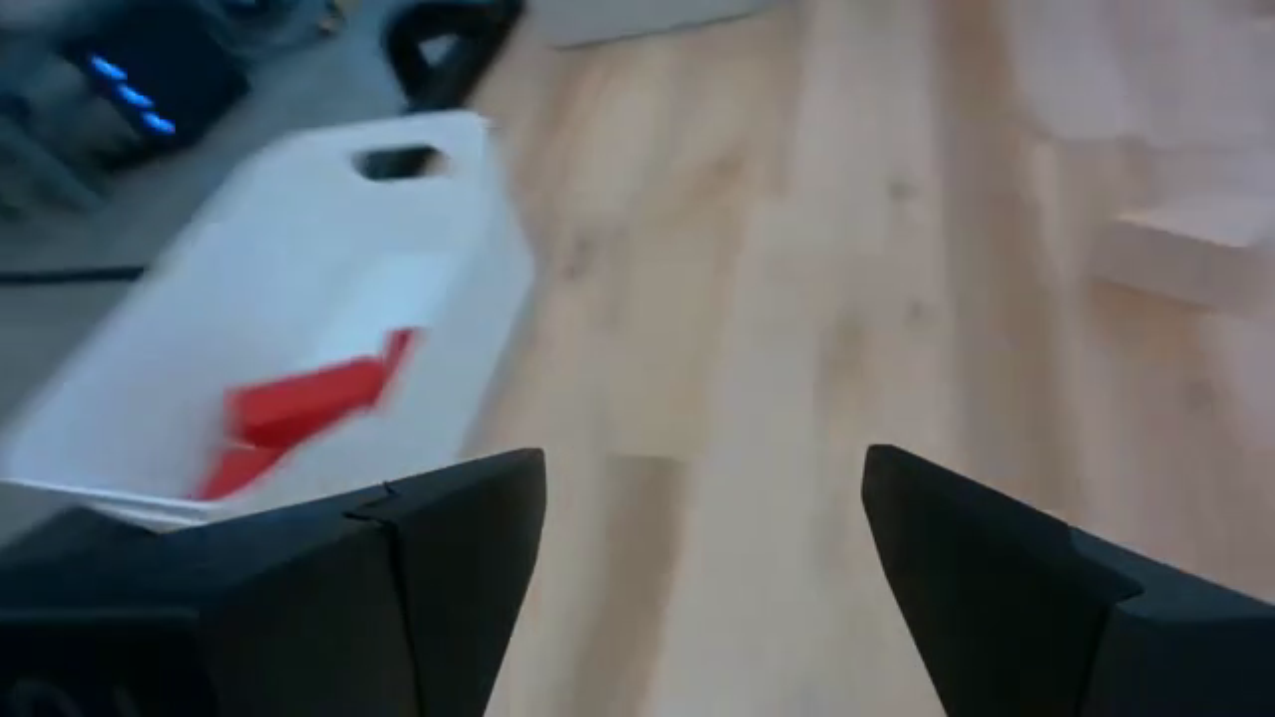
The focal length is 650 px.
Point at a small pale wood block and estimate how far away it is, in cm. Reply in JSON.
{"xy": [1180, 249], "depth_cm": 22.1}
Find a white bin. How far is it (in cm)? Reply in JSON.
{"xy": [321, 257], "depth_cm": 35.5}
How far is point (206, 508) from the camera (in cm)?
19.0
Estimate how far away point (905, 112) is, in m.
0.34
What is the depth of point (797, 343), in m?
0.27
